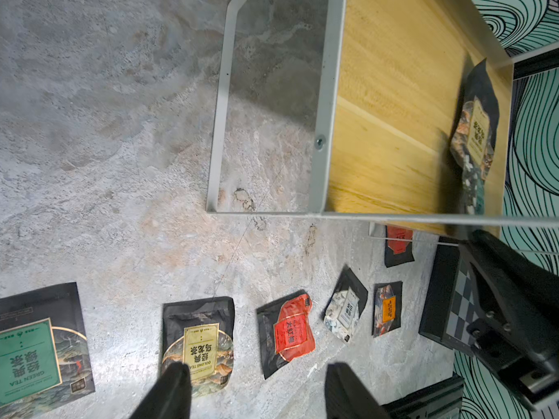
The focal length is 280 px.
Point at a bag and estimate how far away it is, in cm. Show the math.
Position in the image: (199, 321)
Endpoints: (161, 345), (232, 347)
Apparent span = sqrt((232 - 161)^2 + (347 - 345)^2) = 71 px
Physical span: about 7.5 cm
Depth = focal length * physical span / apparent span = 280 * 7.5 / 71 = 29.6 cm
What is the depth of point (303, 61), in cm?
34.7
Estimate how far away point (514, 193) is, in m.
0.664
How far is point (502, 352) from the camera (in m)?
0.228
